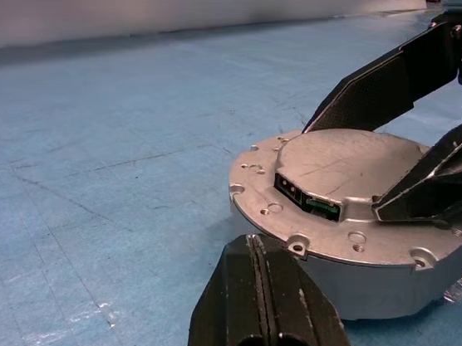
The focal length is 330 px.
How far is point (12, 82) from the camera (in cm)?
33.8
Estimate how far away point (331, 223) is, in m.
0.105
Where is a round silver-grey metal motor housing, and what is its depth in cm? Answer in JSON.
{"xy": [303, 188], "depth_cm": 11.0}
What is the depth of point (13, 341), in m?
0.108
